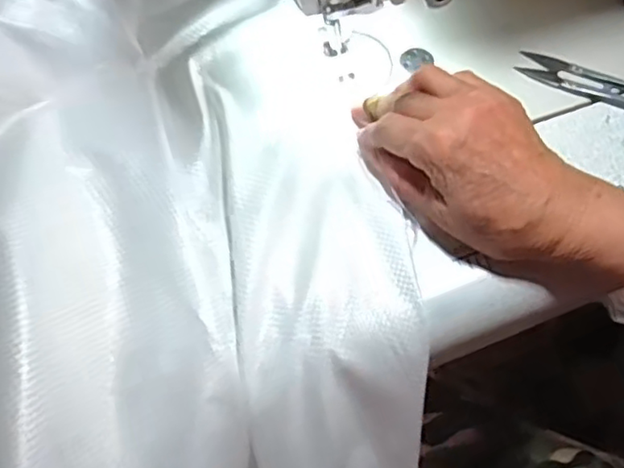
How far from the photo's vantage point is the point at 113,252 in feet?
1.120

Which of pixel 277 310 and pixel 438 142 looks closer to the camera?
pixel 438 142

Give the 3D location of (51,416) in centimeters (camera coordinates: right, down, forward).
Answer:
(-10.4, 7.3, 30.6)

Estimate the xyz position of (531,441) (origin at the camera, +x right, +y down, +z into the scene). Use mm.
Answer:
(164, 152, 473)

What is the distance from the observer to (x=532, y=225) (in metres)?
0.308

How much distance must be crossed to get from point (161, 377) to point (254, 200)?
98 mm

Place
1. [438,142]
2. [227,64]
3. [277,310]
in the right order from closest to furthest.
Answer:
[438,142]
[277,310]
[227,64]

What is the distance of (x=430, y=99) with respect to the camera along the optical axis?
0.340 metres

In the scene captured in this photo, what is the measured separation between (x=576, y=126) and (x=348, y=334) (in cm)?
18.8

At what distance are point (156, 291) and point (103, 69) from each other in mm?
127

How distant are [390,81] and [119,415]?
0.233 m

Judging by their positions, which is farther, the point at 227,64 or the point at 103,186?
the point at 227,64

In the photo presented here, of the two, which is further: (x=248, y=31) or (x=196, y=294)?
(x=248, y=31)

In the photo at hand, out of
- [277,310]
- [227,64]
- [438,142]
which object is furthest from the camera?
[227,64]

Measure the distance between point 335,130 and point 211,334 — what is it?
0.134m

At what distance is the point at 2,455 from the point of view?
28.8cm

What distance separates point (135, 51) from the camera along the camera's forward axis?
0.374 metres

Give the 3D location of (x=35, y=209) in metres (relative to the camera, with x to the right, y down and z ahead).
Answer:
(-0.128, -0.015, 0.335)

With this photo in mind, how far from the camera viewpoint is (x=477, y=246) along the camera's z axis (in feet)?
1.090

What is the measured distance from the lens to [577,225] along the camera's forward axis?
0.306 meters

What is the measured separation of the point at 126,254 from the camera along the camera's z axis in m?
0.341

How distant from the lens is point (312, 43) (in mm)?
410

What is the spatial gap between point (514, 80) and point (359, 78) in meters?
0.102
